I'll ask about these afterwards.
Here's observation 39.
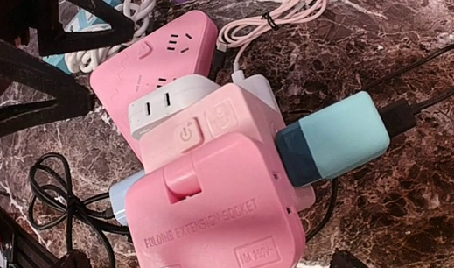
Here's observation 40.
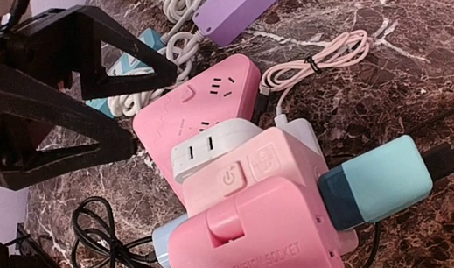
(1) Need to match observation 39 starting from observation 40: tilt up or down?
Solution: down
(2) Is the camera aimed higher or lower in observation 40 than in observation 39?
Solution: higher
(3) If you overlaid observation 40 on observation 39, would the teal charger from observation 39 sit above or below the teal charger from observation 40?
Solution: above
